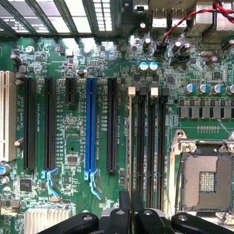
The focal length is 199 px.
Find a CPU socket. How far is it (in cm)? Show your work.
Position in the image: (207, 183)
Edges: (206, 211), (207, 153)
Span in the image = √((207 − 206)² + (211 − 153)²) = 58 px
Actual span ≈ 5.8 cm
Depth = focal length × actual span / span in the image = 199 × 5.8 / 58 = 19.9 cm
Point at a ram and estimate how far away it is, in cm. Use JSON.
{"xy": [129, 146], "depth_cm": 19.4}
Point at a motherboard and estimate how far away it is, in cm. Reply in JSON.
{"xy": [70, 150], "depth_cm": 20.0}
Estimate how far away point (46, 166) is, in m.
0.19
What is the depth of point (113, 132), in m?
0.20
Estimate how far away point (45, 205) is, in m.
0.20
